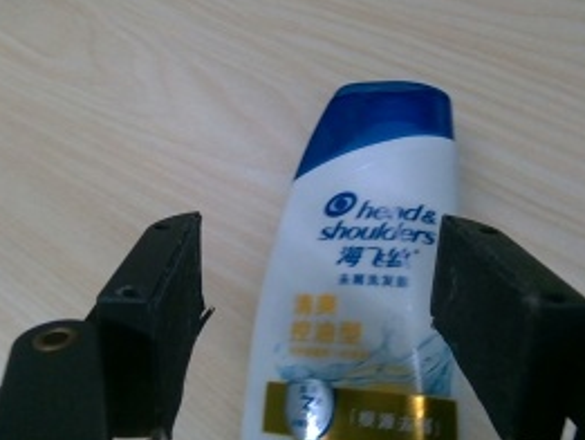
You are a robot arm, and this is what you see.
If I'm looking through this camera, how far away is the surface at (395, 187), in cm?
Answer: It's 14.5 cm away.
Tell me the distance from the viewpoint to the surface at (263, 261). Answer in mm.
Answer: The depth is 176 mm.
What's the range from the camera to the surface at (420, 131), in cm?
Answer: The camera is 15.4 cm from the surface at (420, 131).
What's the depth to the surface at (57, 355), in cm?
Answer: 6.1 cm or so.
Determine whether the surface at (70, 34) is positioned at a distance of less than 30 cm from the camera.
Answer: Yep
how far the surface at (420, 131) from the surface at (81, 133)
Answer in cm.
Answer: Close to 13.7 cm.
